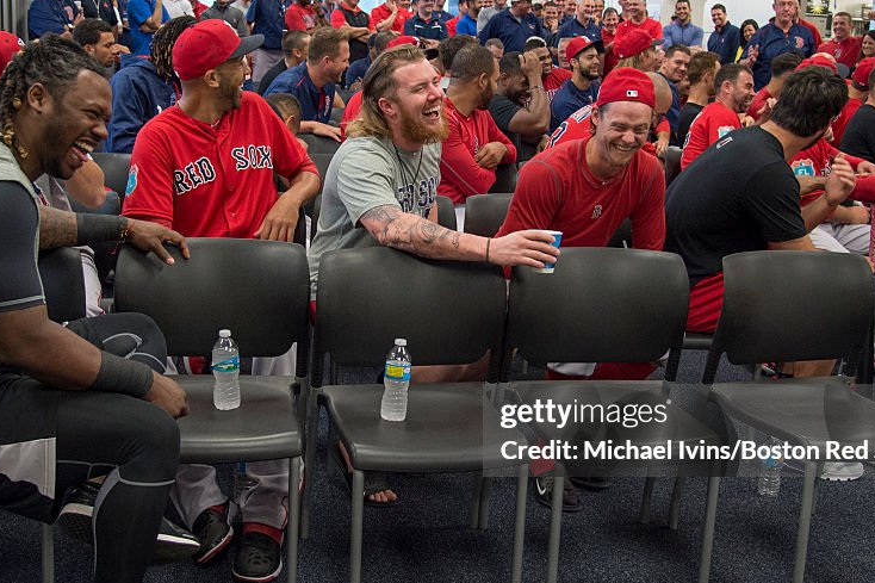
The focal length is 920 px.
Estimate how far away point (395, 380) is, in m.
2.30
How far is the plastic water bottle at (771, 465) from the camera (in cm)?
291.2
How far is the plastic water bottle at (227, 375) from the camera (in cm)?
225.2
